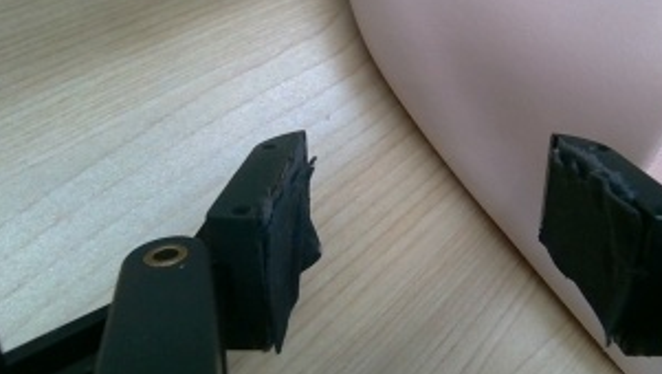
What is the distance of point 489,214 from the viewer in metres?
0.161

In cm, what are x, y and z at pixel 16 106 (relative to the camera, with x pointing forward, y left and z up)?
(13.7, 8.4, 2.2)

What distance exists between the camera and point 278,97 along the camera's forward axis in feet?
0.515

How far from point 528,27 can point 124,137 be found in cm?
11.6

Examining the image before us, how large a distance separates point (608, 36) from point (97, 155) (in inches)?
5.52

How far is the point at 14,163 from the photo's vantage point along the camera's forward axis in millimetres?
133

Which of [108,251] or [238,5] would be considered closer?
[108,251]

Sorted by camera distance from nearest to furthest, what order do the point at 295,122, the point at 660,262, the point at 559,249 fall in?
1. the point at 660,262
2. the point at 559,249
3. the point at 295,122

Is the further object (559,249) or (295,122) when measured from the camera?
(295,122)

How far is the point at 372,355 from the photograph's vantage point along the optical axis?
145 millimetres

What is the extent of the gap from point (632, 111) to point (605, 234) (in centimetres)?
5.7

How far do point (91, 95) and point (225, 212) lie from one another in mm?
90

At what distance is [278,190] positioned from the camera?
0.270 feet

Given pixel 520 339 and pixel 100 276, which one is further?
pixel 520 339

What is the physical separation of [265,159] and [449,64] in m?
0.072

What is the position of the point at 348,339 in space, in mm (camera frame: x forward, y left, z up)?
(144, -6, -45)

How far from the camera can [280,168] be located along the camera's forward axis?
0.088 m

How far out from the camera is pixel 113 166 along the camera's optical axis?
13.9 centimetres

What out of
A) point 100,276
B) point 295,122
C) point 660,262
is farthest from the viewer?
point 295,122

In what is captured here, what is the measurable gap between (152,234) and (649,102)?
137 millimetres

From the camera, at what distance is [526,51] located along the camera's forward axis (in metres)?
0.123

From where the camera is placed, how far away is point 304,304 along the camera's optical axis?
14.4 cm

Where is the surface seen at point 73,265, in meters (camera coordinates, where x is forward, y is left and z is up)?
(0.131, 0.066, -0.020)
